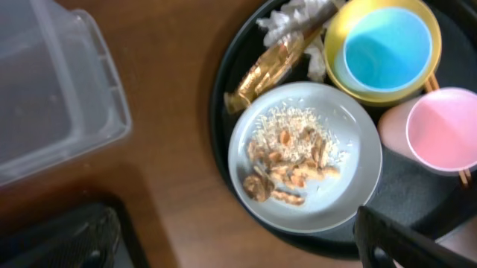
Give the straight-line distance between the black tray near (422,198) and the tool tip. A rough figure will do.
around 32 cm
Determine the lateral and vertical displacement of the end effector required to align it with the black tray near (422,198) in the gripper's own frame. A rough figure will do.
right by 23 cm, then down by 13 cm
